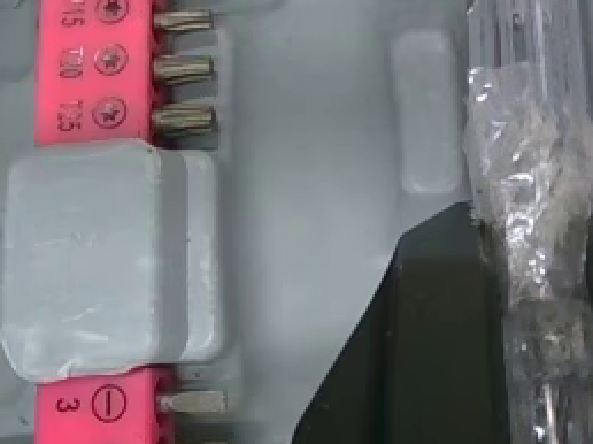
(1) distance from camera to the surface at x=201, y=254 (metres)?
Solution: Estimated at 0.126 metres.
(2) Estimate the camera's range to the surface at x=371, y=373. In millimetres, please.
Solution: Approximately 72 millimetres.
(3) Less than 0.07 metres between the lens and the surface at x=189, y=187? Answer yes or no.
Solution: No.
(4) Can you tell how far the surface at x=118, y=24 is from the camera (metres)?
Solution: The surface at x=118, y=24 sits about 0.130 metres away.
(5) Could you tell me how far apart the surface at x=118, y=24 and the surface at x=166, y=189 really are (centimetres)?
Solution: Close to 2.5 centimetres.
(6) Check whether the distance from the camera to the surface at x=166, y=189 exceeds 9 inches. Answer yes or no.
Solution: No.
